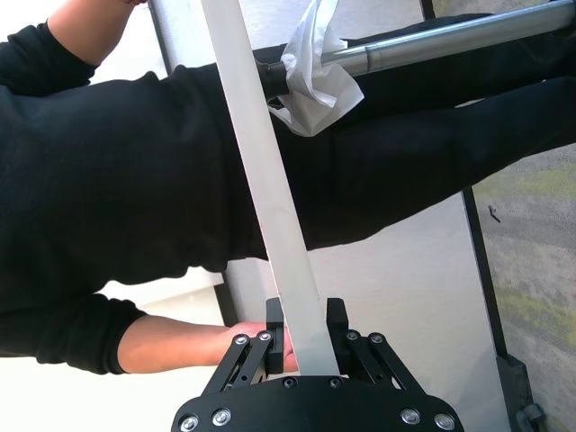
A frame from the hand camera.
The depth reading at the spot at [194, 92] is 0.54 metres.
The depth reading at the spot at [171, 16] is 1.23 metres.
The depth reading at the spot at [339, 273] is 1.34 metres.
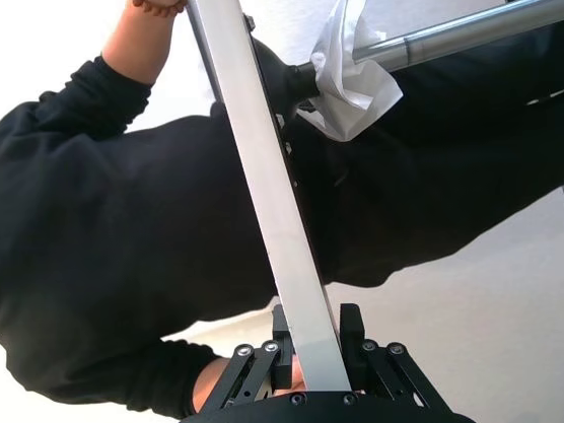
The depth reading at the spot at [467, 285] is 1.25 metres.
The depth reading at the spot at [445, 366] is 1.26 metres.
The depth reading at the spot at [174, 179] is 0.60 metres.
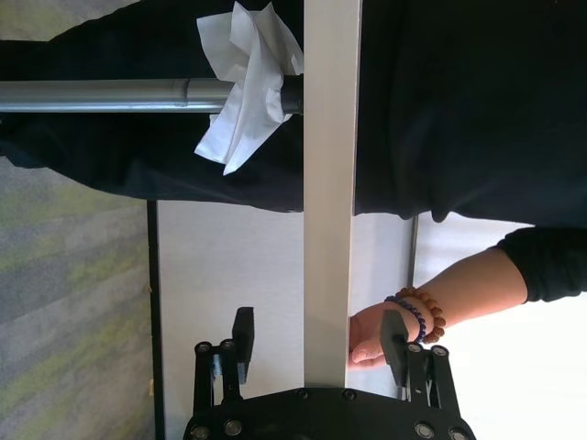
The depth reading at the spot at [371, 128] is 0.47 metres.
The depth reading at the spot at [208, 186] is 0.59 metres.
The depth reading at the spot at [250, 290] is 1.36 metres.
